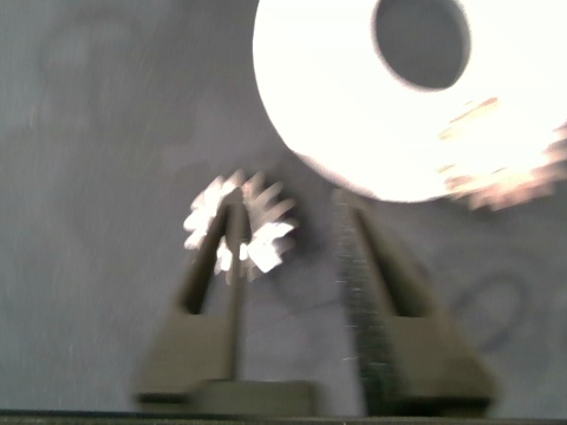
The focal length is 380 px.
How far does the surface at (165, 364) lie from the point of view of this shot?
Answer:
6.7 centimeters
How far does the surface at (118, 345) lie from the point of view of this shot?
Answer:
17.8 centimeters
What's the camera depth reading for the surface at (100, 24)?
Answer:
16.5 centimeters
What is the Euclidean distance between the surface at (118, 345) and the surface at (274, 285)?
Answer:
8.1 centimeters
